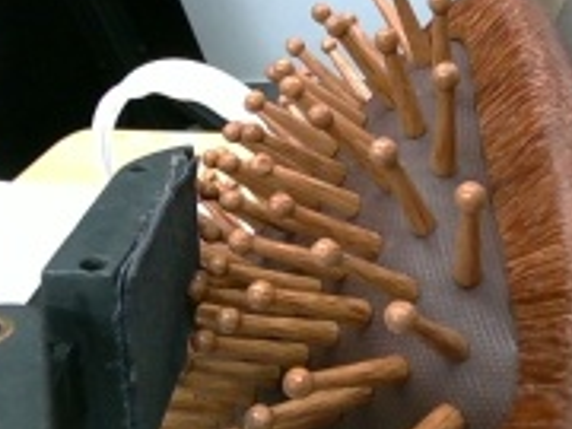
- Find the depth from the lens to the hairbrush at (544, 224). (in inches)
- 3.1 in.
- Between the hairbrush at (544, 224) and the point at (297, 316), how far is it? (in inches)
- 1.4 in.
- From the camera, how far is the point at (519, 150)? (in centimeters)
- 8.5 cm.
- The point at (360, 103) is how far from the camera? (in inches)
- 5.1 in.
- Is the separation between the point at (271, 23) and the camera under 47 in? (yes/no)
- No.
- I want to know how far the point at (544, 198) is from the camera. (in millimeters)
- 80 mm.
